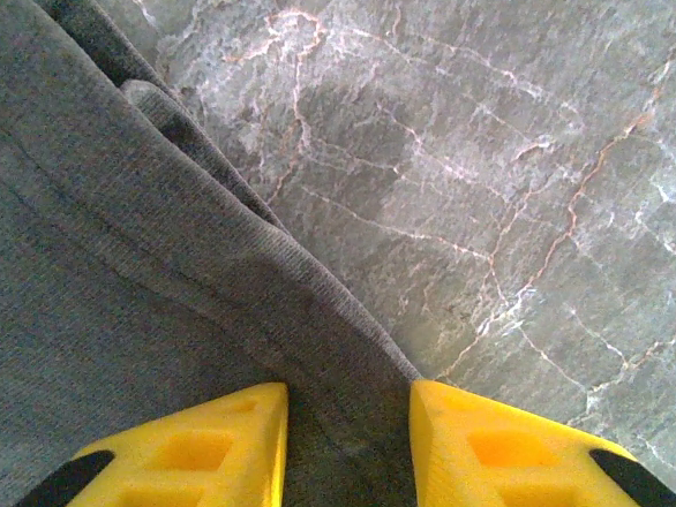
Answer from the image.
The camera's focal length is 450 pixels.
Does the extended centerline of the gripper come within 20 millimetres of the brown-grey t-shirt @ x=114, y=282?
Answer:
no
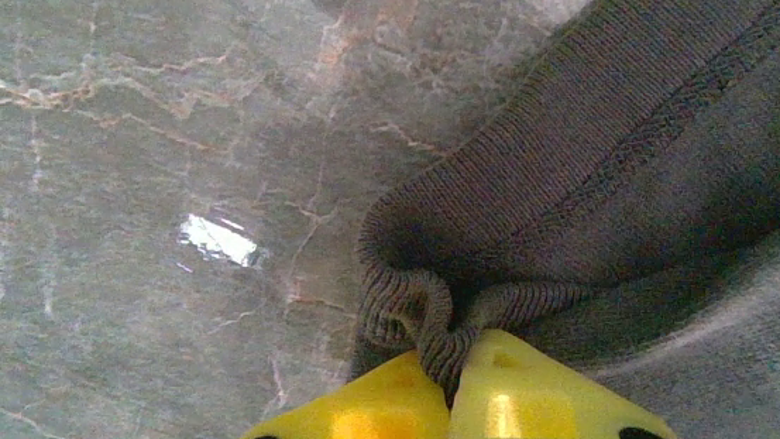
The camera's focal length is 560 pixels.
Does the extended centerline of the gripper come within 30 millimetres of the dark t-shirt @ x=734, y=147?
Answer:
no
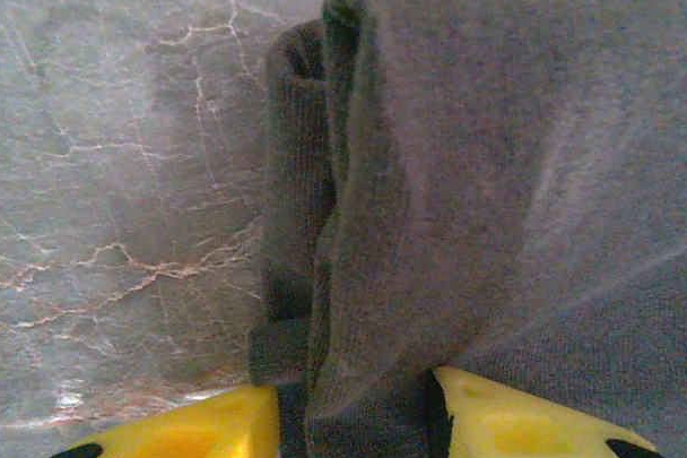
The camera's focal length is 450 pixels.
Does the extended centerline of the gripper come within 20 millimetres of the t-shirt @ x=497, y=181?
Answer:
no
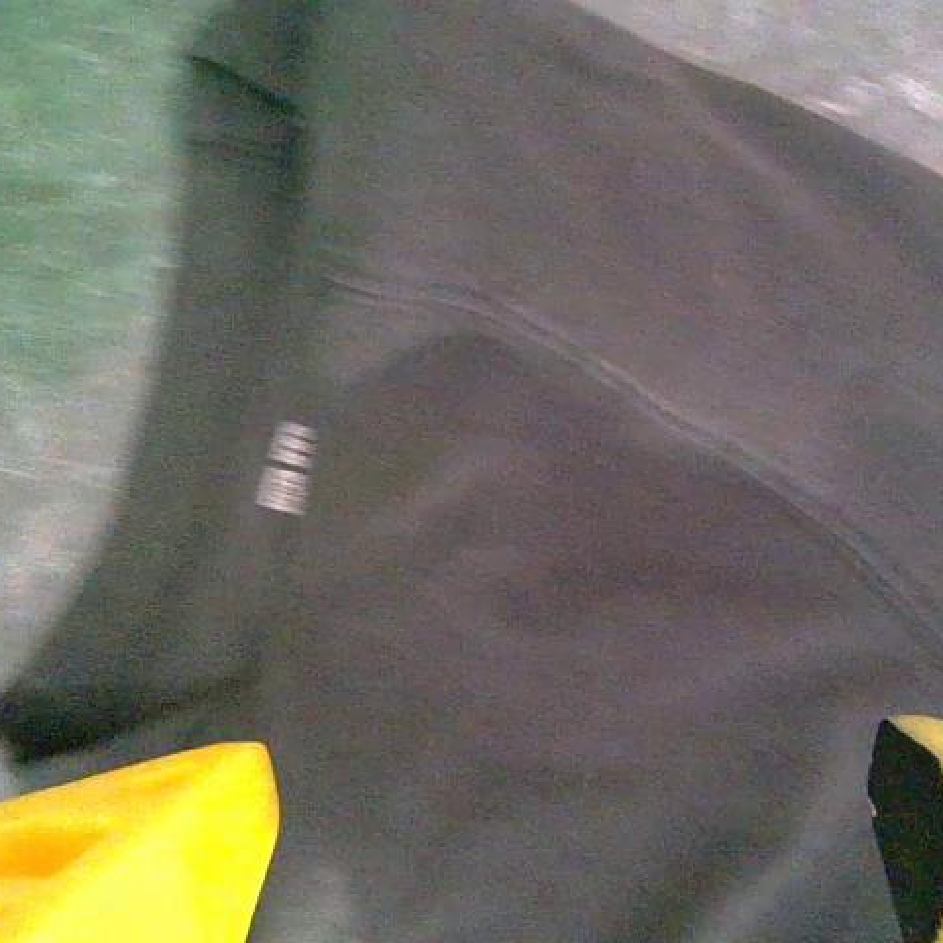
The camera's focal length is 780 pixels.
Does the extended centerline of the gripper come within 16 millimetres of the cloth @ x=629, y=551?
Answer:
no
